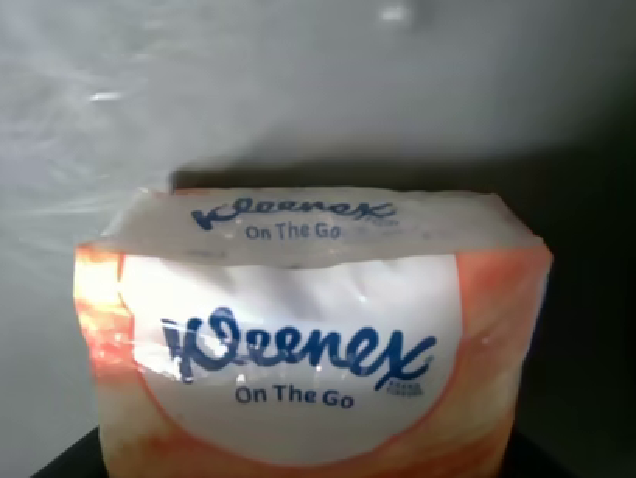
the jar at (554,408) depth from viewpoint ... no jar in view
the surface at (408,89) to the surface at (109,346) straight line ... 0.054 m
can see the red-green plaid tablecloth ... 0
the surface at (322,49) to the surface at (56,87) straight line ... 0.040 m
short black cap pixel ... no short black cap visible
